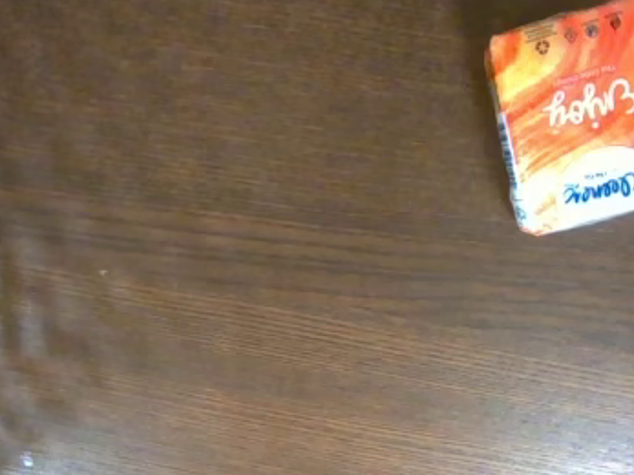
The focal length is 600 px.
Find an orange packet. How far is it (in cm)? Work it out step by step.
Position in the image: (569, 70)
Opposite edges: (559, 14), (599, 220)
Size in the image = sqrt((599 - 559)^2 + (220 - 14)^2) = 210 px
Actual size ≈ 7.6 cm
Depth = focal length * actual size / size in the image = 600 * 7.6 / 210 = 21.7 cm
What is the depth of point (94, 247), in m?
0.269
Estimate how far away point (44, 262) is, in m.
0.273
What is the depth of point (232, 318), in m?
0.273
